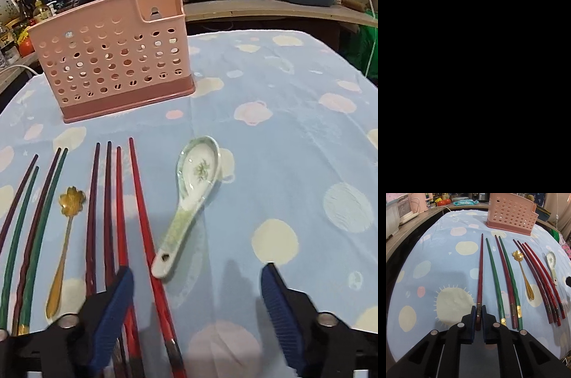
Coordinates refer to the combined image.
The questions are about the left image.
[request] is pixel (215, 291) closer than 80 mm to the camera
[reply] No.
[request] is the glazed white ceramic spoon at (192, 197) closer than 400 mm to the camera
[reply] Yes.
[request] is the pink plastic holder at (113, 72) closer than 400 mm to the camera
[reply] Yes.
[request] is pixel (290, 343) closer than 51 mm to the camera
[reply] No.
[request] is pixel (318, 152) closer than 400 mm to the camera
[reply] Yes.
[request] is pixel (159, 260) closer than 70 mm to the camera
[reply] No.
